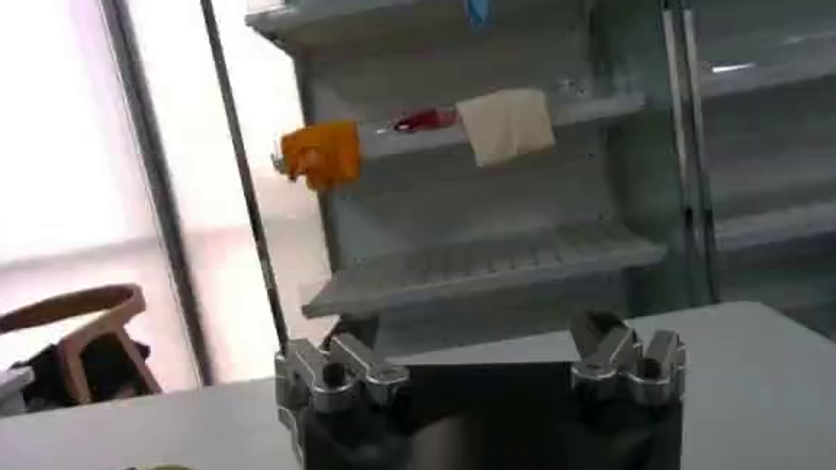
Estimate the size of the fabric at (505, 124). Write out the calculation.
Real size ≈ 19.2 cm
Endpoints: (468, 135), (547, 113)
Apparent size = √((547 - 468)² + (135 - 113)²) = 82 px
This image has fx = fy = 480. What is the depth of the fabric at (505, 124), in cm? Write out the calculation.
Depth = focal length × real size / apparent size = 480 × 19.2 / 82 = 112.4 cm
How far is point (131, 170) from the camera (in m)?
1.812
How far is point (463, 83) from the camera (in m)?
1.500
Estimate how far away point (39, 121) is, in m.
1.796
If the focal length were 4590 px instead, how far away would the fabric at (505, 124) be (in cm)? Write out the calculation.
Depth = focal length × real size / apparent size = 4590 × 19.2 / 82 = 1074.7 cm
